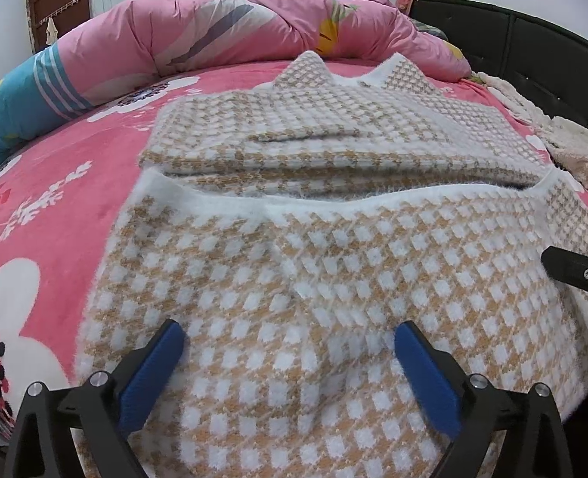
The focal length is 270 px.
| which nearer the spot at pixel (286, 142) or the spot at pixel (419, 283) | the spot at pixel (419, 283) |
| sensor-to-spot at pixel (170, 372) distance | 8.1 centimeters |
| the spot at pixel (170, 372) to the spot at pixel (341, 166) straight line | 13.6 centimeters |
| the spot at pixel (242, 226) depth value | 12.3 centimeters |
